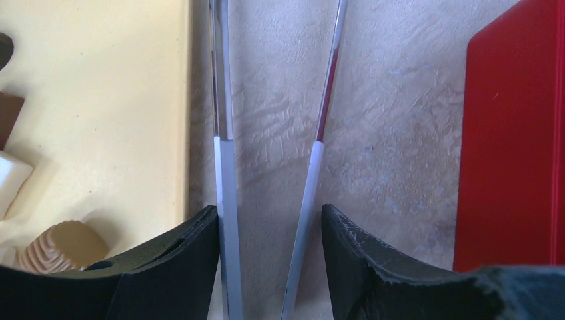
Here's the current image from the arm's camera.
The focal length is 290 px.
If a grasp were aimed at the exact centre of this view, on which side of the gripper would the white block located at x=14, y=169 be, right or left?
Left.
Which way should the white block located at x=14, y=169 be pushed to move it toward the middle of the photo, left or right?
Right.
